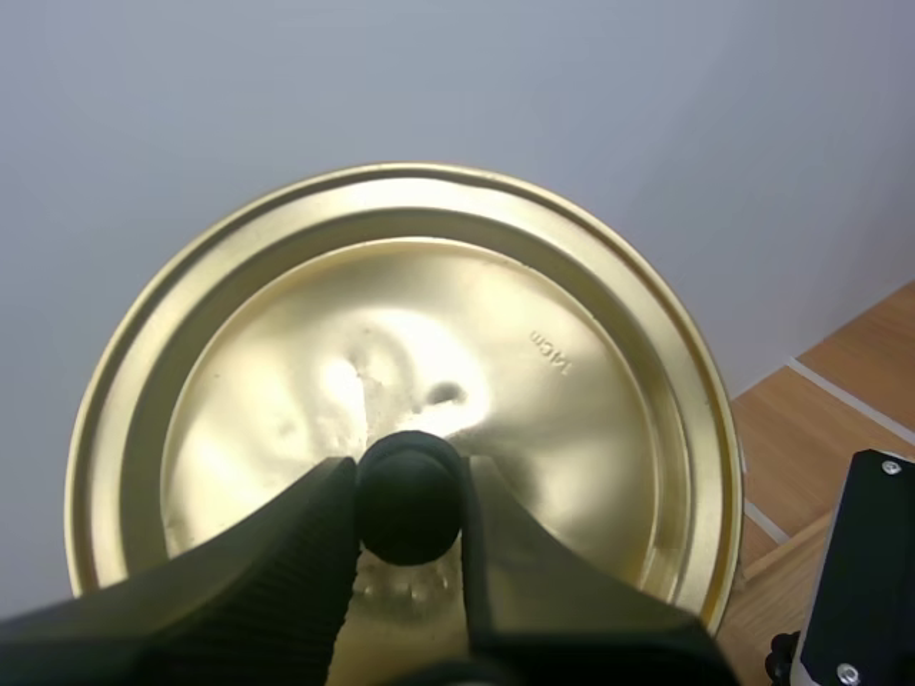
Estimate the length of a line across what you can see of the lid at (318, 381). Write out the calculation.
Physical size ~ 15.8 cm
Opposite edges: (97, 369), (728, 406)
Apparent size = sqrt((728 - 97)**2 + (406 - 369)**2) = 632 px
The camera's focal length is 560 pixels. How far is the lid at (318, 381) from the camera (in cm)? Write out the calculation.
Distance from the camera = focal length * physical size / apparent size = 560 * 15.8 / 632 = 14.0 cm
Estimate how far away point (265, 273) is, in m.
0.146
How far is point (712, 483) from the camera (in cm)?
13.8
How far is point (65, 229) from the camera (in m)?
0.251
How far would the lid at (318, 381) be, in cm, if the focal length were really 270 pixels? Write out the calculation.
Distance from the camera = focal length * physical size / apparent size = 270 * 15.8 / 632 = 6.8 cm
